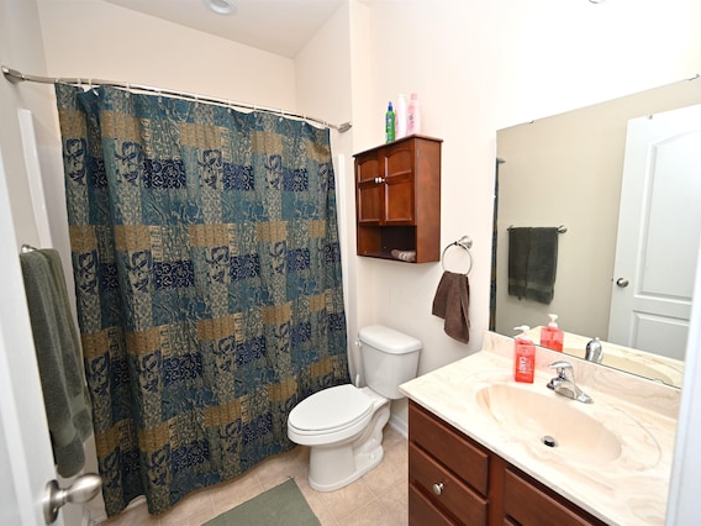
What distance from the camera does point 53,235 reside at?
1.45 m

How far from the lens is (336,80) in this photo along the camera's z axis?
79.7 inches

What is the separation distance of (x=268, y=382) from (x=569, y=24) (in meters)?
2.17

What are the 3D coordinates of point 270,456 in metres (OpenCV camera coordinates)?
(-0.48, 1.19, 1.91)

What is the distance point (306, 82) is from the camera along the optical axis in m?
2.36

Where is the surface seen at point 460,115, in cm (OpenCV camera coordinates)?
(54, -71, 144)

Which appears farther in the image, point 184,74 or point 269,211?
point 184,74

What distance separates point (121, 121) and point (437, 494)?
6.59 feet

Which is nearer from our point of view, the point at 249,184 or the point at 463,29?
the point at 463,29

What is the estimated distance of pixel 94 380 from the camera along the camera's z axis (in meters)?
1.47

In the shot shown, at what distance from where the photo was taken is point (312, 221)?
199 centimetres

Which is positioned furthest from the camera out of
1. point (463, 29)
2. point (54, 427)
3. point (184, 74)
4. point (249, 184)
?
point (184, 74)

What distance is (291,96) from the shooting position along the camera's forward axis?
2.54m

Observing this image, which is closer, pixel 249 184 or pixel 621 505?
pixel 621 505

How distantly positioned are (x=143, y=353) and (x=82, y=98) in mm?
1181

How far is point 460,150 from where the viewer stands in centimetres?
146

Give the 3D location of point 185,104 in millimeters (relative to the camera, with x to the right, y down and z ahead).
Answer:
(-824, -801, 1588)

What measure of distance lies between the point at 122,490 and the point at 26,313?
5.34ft

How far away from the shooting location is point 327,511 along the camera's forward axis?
1.55m

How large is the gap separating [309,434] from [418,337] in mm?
796

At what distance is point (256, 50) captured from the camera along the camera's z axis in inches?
92.1

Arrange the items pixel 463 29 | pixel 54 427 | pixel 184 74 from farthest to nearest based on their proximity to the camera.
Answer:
pixel 184 74 > pixel 463 29 > pixel 54 427

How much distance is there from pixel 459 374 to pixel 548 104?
1.11 metres
